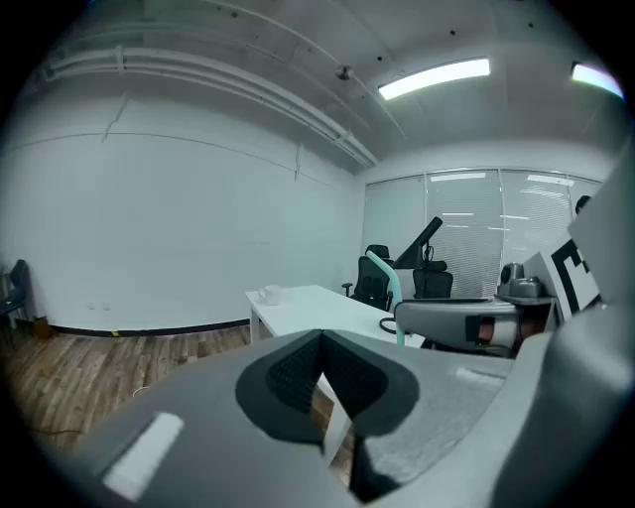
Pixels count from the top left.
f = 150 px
> Report the depth value at the surface at 437,140.
1.48 metres.
> Report the depth value at the surface at 235,329.
1.54 metres.
> Report the depth value at the surface at 323,149.
2.13 metres.
> Report the depth value at the surface at 304,267.
2.14 metres.
> Report the depth value at the surface at 247,129.
1.41 metres.
> Report the depth value at the surface at 349,185.
2.56 metres.
